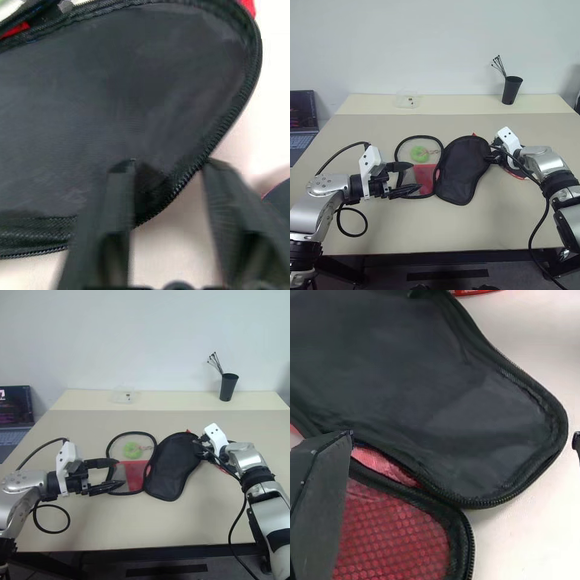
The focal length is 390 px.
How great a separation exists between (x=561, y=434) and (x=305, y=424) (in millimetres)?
169

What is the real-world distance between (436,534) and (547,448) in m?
0.091

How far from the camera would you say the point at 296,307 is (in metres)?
0.331

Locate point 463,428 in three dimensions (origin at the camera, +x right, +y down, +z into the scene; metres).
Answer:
(0.019, -0.004, 0.262)

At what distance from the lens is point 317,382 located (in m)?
0.289

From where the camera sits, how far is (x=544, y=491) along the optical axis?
0.232 meters

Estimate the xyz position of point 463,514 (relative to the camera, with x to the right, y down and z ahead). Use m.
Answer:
(0.015, 0.044, 0.216)

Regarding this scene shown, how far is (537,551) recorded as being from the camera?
0.209m

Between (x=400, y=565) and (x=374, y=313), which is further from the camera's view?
(x=374, y=313)

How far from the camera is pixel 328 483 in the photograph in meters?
0.083

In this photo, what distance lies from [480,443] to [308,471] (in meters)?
0.188

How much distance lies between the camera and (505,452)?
9.86 inches

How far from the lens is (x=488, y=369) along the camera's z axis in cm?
30.0

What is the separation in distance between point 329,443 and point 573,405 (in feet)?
0.748

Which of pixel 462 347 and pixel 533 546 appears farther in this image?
pixel 462 347

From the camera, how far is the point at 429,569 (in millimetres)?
200

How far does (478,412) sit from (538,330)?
12.2 cm

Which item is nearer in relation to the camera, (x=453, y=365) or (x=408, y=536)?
(x=408, y=536)

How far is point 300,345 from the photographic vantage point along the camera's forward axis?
31.1 centimetres

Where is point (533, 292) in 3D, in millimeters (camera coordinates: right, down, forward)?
(100, -146, 387)
